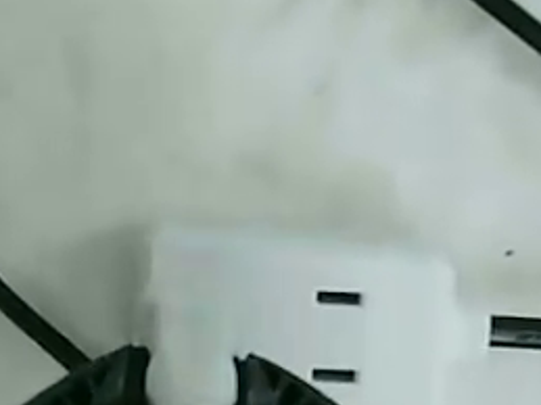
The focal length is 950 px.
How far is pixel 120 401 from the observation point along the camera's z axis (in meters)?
0.119

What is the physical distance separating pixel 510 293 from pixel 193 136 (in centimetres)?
6.3

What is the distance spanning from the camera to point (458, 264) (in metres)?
0.170

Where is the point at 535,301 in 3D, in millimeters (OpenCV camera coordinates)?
(47, 18, 171)

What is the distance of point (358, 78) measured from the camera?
17.1 cm

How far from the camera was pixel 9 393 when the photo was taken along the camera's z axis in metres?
0.163

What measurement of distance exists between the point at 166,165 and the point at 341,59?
0.120 ft

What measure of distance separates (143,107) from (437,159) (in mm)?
53

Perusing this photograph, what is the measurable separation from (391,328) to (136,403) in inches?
1.91

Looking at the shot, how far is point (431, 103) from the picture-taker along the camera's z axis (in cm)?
17.2

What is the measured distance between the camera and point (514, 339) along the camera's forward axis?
16.7 centimetres

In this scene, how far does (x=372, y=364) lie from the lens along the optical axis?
155 millimetres

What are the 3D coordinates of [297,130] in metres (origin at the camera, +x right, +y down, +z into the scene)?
(0.005, -0.013, 0.170)

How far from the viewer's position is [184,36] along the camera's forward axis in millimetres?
169

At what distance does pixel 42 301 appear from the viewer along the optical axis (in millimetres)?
164

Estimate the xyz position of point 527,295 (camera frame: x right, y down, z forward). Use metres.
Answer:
(0.045, 0.017, 0.171)

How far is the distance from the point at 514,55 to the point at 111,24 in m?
0.072
